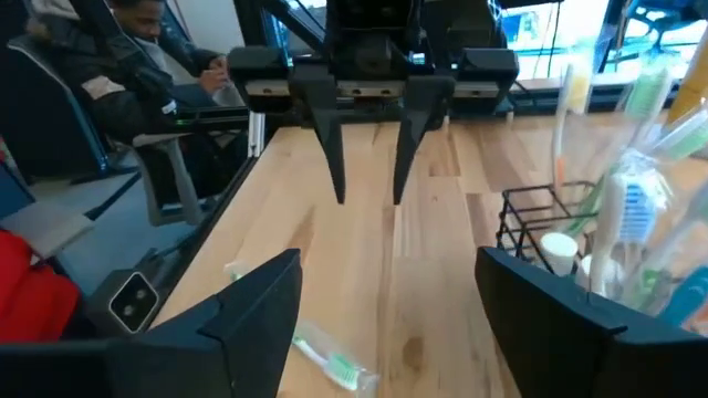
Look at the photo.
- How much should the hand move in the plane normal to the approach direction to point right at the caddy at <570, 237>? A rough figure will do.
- Right 13 cm, down 5 cm
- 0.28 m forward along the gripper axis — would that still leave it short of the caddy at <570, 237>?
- No
